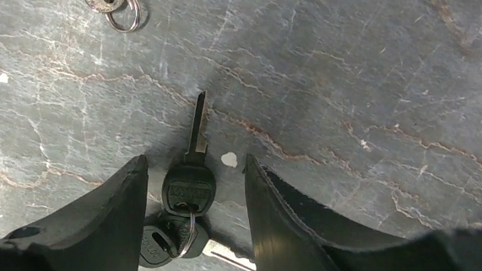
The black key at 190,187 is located 0.011 m from the end effector's fingertips.
